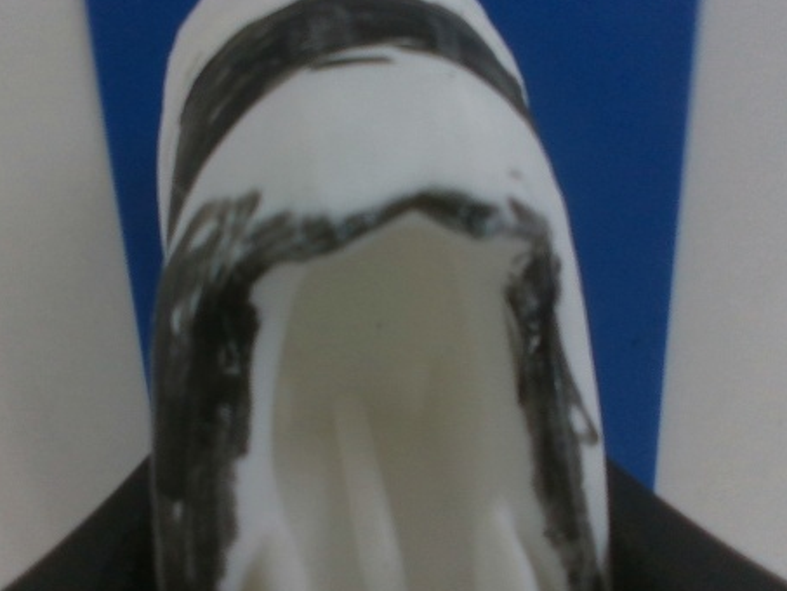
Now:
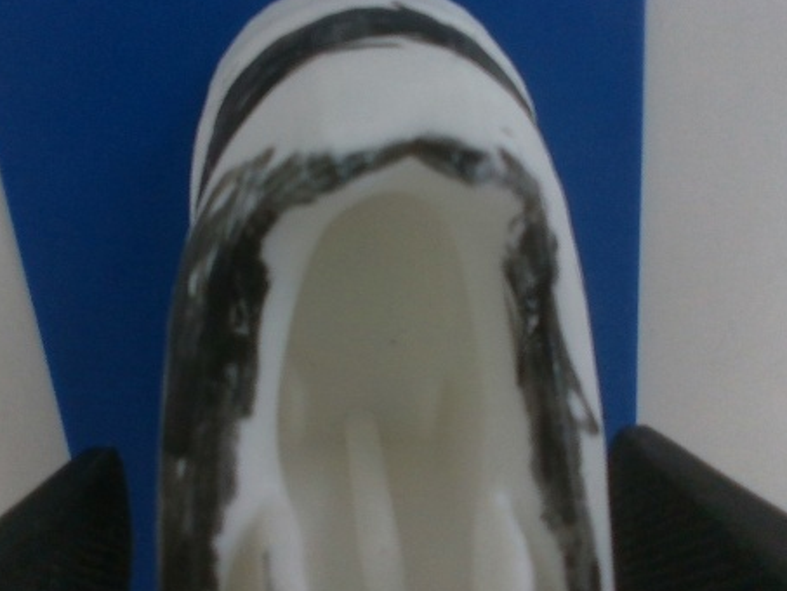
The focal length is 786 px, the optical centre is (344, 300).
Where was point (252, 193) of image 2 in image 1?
moved
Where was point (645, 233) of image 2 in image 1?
[698, 155]
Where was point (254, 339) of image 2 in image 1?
moved
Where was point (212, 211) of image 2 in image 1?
moved
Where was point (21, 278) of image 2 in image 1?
[110, 199]
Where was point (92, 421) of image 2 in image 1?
hidden
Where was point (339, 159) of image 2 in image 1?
moved
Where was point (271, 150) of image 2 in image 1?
moved
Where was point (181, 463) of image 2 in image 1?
moved
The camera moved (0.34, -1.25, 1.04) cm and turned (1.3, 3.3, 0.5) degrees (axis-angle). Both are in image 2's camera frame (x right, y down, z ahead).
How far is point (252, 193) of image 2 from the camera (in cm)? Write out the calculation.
In image 1: it moved, so can't triangulate
Estimated depth ≈ 8.0 cm
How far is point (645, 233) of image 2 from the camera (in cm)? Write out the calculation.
In image 1: (698, 155)
Lens distortion: small
With the camera's turn undone = (698, 155) rotated by (-1.3, -3.3, -0.5) degrees = (642, 174)
Disparity in y = 174 − 233 = -59 px
Pixels from centre = 174 − 300 = -126 px
Depth = (focal length × move down − pixels from centre × move ahead) / disparity = (786 × (-1.25) − (-126) × 1.04) / (-59) = (-982.5 − (-131.04)) / (-59) = -851.46 / (-59) = 14.4 cm
